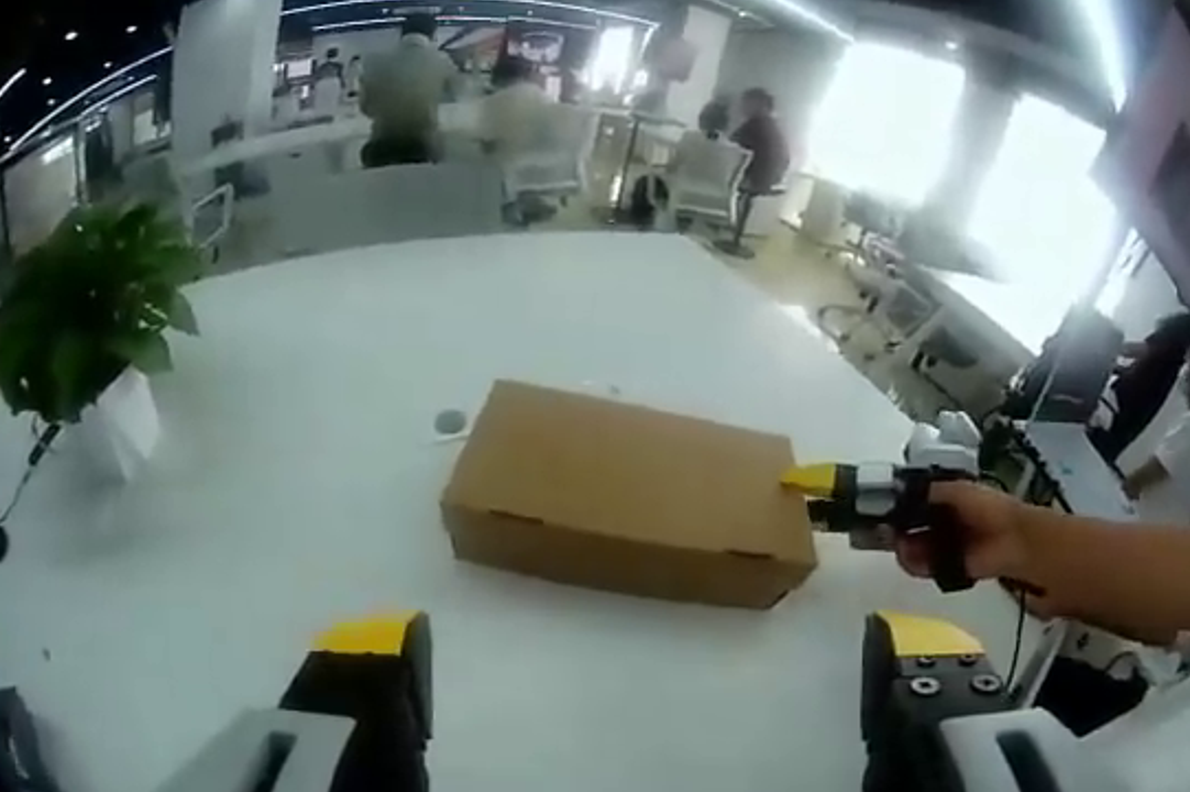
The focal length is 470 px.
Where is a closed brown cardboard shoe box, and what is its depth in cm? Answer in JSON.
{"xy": [625, 491], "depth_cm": 36.3}
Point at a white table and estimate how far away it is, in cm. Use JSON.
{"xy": [306, 478], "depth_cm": 39.1}
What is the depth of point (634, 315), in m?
0.77
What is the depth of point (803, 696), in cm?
33.5
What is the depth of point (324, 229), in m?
0.77
